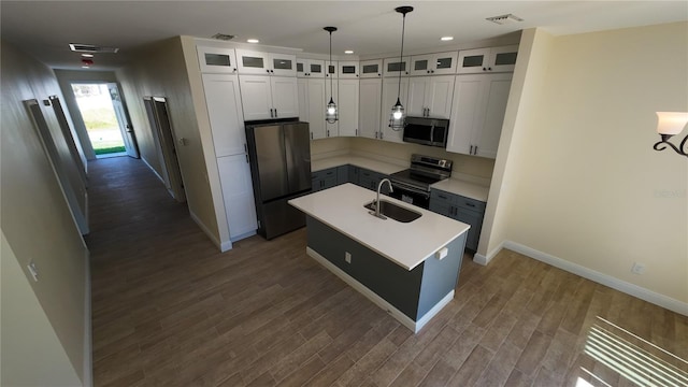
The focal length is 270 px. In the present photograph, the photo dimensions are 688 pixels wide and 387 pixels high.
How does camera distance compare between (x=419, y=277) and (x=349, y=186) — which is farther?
(x=349, y=186)

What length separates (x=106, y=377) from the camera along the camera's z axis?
2158 millimetres

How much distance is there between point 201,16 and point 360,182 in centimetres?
346

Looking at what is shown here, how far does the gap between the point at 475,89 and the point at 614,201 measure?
1959 mm

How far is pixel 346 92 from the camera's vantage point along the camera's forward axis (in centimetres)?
488

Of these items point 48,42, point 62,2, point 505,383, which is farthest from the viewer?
point 48,42

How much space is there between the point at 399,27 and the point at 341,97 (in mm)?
2324

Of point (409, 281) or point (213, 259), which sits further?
point (213, 259)

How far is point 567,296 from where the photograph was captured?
9.96 ft

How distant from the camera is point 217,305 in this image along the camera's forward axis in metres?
2.91

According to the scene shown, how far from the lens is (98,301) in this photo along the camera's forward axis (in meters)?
2.93

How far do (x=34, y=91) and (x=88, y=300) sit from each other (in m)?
3.25

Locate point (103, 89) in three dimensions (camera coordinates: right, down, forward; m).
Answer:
(-7.82, -3.38, 8.81)

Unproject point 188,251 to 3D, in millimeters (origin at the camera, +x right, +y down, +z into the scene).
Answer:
(-2226, 824, 3881)

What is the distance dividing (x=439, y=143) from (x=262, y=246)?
299 centimetres

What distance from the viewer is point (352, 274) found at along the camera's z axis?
315 cm

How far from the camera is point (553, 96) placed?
3.12 m

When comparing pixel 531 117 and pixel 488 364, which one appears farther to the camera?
pixel 531 117

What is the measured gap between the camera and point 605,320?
8.91 feet

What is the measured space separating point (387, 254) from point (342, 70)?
146 inches

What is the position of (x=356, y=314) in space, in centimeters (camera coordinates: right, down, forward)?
(13, 125, 279)

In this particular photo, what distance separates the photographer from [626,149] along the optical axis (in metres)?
2.79

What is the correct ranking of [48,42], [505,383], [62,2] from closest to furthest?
1. [62,2]
2. [505,383]
3. [48,42]
